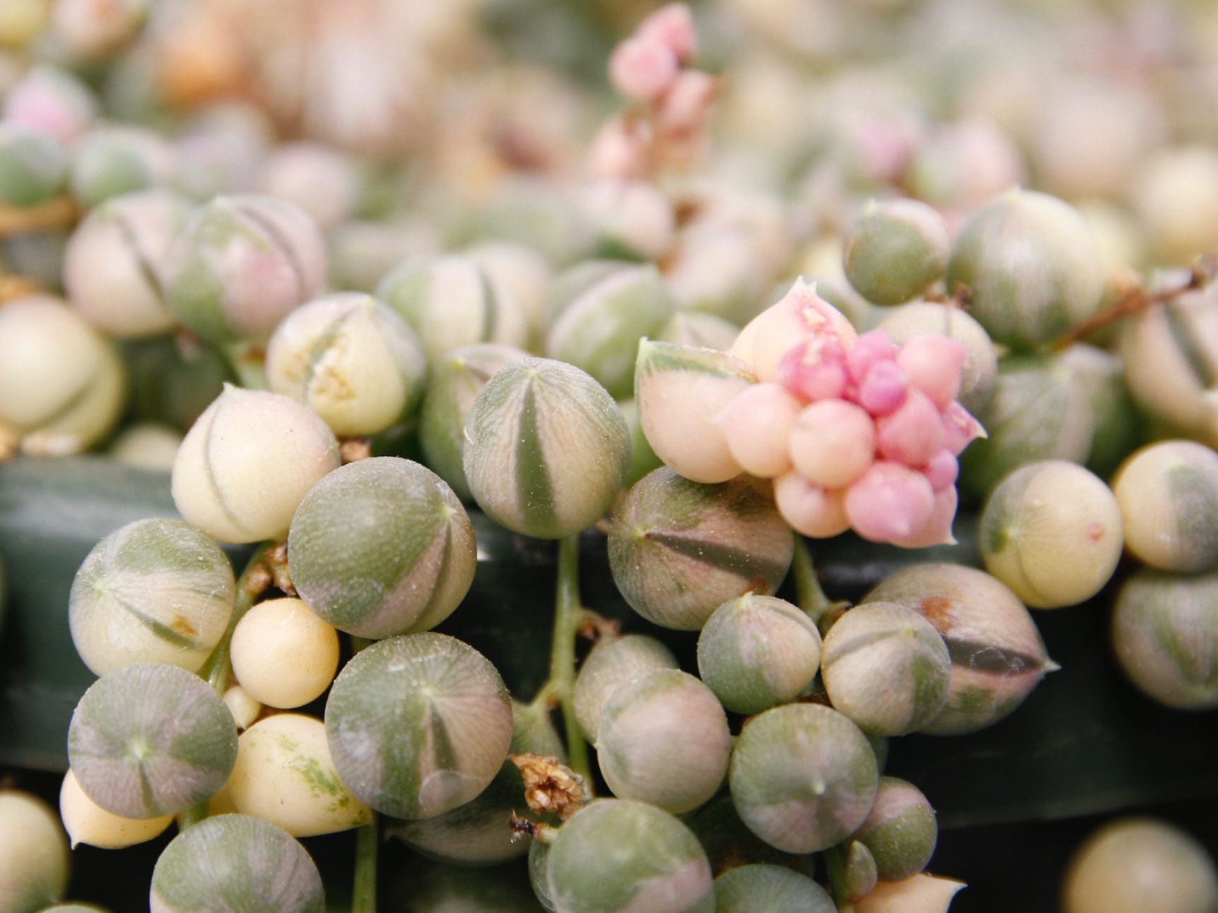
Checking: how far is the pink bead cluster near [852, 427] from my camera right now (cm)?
6.1 cm

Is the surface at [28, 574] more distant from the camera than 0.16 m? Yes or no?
No

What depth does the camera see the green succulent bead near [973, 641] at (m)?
0.069 m

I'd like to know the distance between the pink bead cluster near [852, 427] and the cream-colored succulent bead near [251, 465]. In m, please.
0.027 m

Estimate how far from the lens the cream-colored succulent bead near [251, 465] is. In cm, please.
6.9 cm

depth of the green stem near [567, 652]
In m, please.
0.071 m

